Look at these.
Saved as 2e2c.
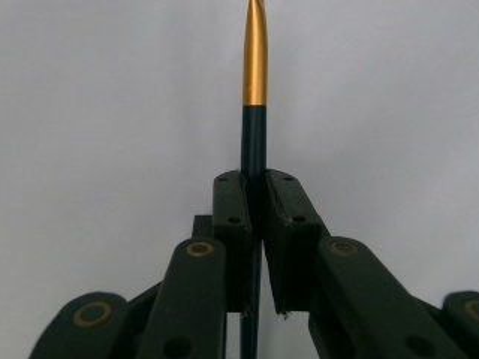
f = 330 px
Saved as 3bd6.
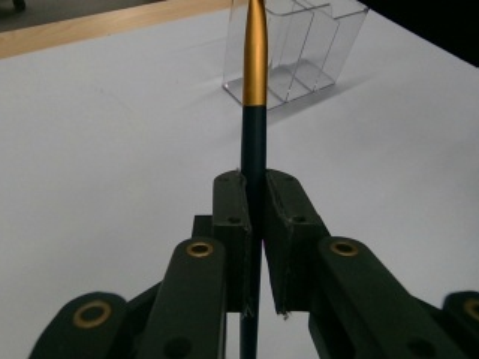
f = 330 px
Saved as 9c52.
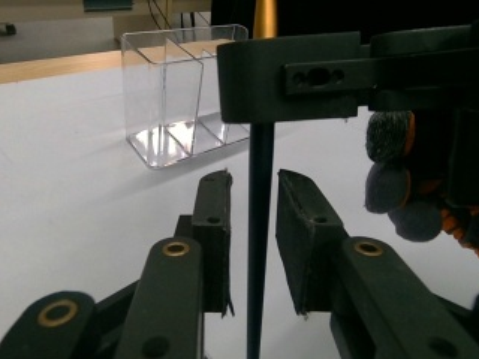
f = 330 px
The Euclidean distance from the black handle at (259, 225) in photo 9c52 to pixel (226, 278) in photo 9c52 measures 2.1 centimetres.
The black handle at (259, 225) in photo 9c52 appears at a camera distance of 9.3 centimetres.
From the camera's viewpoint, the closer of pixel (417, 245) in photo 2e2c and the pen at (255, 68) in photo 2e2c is the pen at (255, 68) in photo 2e2c.
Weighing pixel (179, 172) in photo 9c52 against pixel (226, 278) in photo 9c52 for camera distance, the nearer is pixel (226, 278) in photo 9c52.
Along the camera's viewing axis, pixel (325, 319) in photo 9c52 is 21.8 centimetres out.
